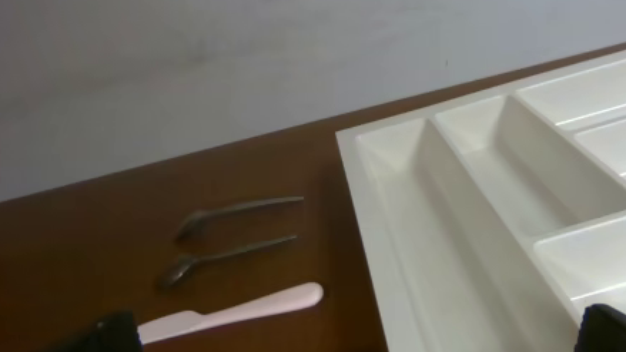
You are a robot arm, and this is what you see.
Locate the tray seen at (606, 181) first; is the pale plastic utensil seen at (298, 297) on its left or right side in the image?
Left
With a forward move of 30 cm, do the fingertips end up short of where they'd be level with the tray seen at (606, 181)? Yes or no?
No
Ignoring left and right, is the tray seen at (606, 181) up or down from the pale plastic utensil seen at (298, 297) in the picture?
Up
